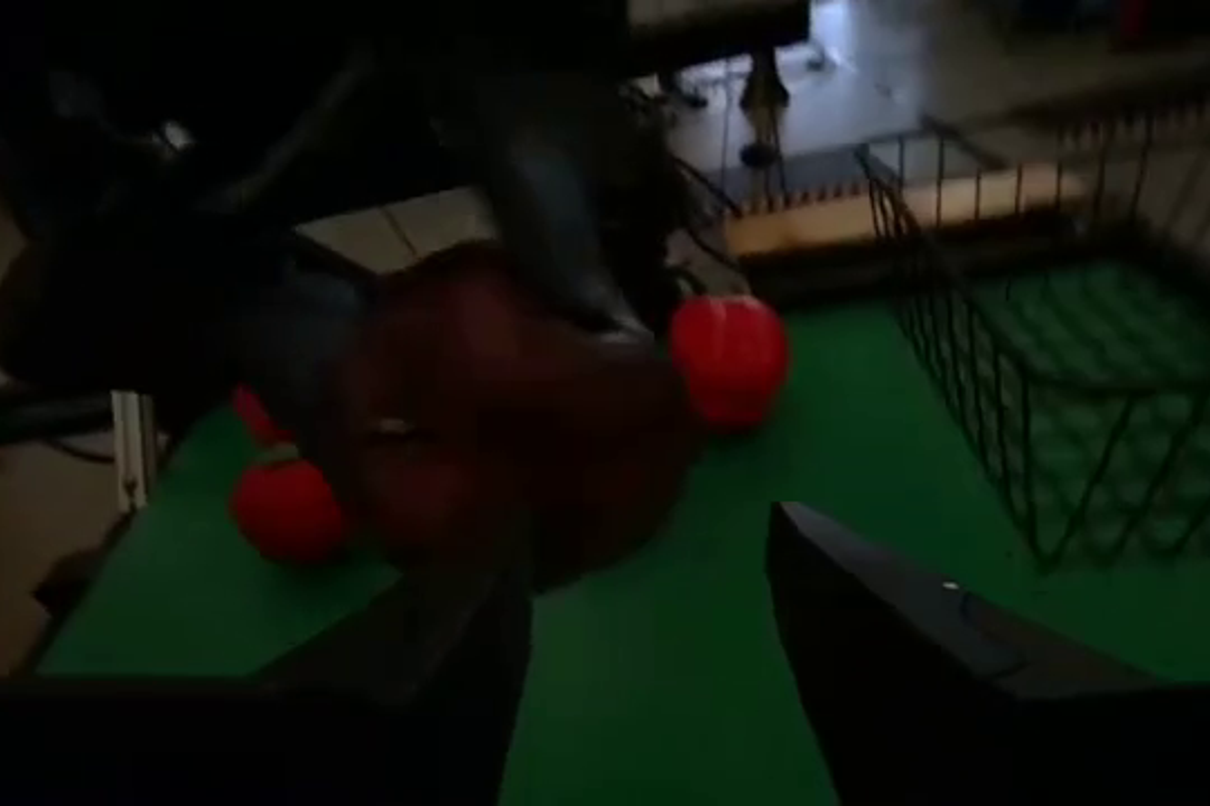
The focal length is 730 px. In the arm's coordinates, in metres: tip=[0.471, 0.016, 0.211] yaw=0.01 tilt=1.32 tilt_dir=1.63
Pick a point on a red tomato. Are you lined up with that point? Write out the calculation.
Red tomato: at (729, 334)
Going straight down, the gripper lands: below the picture
Gap right in the picture ≈ 0.044 m
Gap up in the picture ≈ 0.292 m
Picture right, in the arm's axes = (cos(yaw), sin(yaw)) = (cos(0.01), sin(0.01)) = (1.000, 0.010)
Picture up, in the arm's axes = (-sin(yaw), cos(yaw)) = (-0.010, 1.000)
Move = gap right × picture right + gap up × picture up = 0.044 × (1.000, 0.010) + 0.292 × (-0.010, 1.000) = (0.041, 0.292) m
New position = tip + move = (0.471, 0.016) + (0.041, 0.292) = (0.512, 0.308) m
Distance to move = √(0.041² + 0.292²) = 0.295 m
Lined up (within 0.02 m)? 0.295 ≥ 0.02, so no
